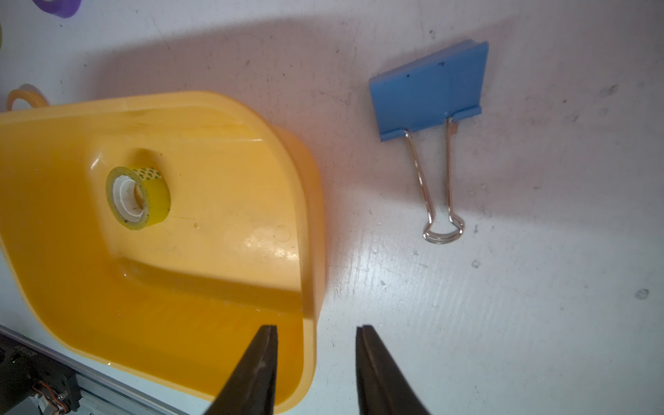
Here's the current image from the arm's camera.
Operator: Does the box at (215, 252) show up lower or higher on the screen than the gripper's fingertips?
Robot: Higher
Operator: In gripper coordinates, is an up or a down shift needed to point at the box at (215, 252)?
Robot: Down
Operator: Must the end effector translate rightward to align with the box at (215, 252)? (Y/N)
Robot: N
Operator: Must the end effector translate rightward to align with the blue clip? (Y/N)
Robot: Y
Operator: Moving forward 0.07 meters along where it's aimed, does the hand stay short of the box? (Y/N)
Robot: Y
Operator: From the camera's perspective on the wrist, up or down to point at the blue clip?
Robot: Up
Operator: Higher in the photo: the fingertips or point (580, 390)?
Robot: The fingertips
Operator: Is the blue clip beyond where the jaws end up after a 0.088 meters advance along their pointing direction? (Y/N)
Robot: N
